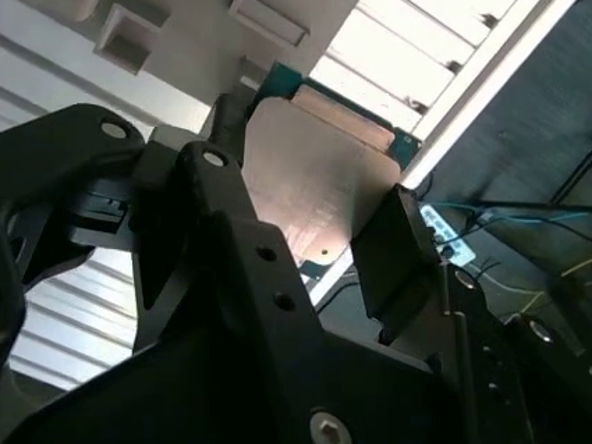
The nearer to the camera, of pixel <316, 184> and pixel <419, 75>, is pixel <316, 184>.
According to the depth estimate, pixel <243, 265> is 8.0 centimeters from the camera.
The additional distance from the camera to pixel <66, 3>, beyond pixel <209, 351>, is 16.4 centimeters.
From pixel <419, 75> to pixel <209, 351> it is 37.7 centimeters.
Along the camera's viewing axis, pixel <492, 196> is 142.3 centimeters out.
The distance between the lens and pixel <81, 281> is 51.3 centimeters.
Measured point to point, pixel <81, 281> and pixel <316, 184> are 42.8 centimeters apart.
